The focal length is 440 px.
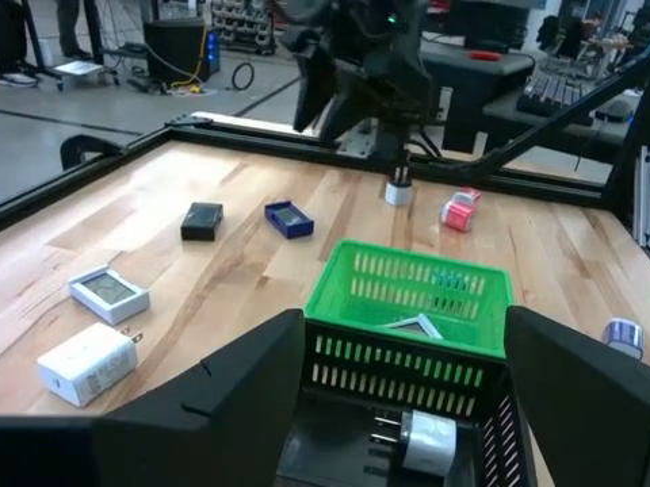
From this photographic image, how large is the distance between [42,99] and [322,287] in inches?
165.20

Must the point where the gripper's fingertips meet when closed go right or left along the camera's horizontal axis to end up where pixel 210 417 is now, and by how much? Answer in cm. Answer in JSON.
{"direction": "left", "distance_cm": 3.6}

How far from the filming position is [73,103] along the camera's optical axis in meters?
3.66

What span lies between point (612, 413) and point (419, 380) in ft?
0.78

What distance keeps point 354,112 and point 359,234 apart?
0.15 m

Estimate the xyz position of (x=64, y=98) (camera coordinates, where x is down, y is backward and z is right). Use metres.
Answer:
(-1.188, -3.779, -2.116)

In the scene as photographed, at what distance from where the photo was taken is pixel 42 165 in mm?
2605

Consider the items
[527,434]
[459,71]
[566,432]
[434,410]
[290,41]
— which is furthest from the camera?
[459,71]

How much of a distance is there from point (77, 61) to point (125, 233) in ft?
14.56

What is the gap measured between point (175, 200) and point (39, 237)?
0.15 meters

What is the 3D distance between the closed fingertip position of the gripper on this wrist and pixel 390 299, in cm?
29.3

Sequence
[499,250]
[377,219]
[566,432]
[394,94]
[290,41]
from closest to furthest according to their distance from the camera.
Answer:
[566,432], [394,94], [290,41], [499,250], [377,219]

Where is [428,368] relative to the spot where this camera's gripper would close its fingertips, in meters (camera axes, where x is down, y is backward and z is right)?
(0.063, -0.178, 0.049)

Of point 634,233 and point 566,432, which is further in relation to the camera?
point 634,233

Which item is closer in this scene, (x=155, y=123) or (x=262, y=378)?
(x=262, y=378)

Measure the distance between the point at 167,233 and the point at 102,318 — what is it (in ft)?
0.47

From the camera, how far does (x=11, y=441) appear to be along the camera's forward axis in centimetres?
3.8

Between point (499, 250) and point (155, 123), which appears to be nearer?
point (499, 250)

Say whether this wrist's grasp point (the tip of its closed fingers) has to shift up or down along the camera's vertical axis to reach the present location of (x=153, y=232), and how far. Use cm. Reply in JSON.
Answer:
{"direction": "up", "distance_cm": 3.2}

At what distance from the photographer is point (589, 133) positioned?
82.3 centimetres

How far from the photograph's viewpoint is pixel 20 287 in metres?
0.40

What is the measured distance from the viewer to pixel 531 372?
0.286ft

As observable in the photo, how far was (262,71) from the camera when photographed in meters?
5.24

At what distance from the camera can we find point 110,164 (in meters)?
0.62

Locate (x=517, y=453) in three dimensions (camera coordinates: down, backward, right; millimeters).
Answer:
(113, -223, 103)

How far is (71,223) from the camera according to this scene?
1.625 ft

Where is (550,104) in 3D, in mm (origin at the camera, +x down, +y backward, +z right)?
(-280, -841, 454)
